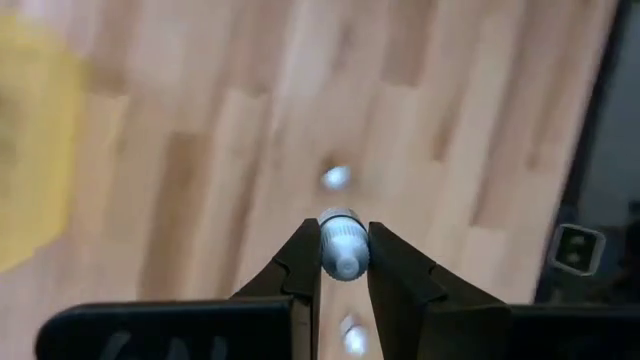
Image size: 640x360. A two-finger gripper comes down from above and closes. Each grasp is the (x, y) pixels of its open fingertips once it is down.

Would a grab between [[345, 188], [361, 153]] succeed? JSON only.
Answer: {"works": false, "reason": "slips"}

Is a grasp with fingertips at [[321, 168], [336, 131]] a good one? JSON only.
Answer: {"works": false, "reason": "finger_hits_object"}

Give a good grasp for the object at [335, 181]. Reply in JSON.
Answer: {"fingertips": [[324, 195], [339, 159]]}

